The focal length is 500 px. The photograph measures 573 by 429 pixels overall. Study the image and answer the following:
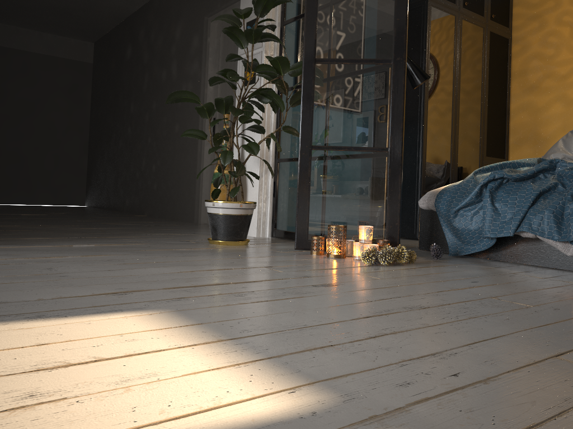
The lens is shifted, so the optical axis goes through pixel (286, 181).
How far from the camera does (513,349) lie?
47.1 inches

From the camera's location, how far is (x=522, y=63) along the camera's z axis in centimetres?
521

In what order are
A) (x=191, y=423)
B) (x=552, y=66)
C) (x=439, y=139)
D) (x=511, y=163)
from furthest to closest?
1. (x=552, y=66)
2. (x=439, y=139)
3. (x=511, y=163)
4. (x=191, y=423)

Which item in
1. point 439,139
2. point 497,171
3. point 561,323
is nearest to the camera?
point 561,323

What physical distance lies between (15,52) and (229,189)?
22.3 ft

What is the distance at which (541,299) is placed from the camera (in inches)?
73.5

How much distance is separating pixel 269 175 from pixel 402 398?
327cm

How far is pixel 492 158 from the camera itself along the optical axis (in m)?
5.07

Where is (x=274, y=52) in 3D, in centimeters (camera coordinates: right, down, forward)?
(-10, -107, 412)

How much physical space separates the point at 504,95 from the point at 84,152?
7.08 m

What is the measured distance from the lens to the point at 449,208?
318 cm

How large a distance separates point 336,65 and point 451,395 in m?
2.50

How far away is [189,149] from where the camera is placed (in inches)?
223

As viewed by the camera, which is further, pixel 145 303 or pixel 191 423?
pixel 145 303

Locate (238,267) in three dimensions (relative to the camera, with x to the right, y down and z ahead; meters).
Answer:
(-0.23, 0.41, 2.30)

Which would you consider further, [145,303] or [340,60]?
[340,60]

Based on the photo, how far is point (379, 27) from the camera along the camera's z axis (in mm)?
3102

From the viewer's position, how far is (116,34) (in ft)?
26.3

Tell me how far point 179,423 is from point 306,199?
7.87 feet

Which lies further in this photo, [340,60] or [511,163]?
[511,163]

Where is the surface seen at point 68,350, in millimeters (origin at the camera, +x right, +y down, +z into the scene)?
(-460, 359, 1046)

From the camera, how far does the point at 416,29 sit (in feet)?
14.9

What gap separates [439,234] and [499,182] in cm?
57
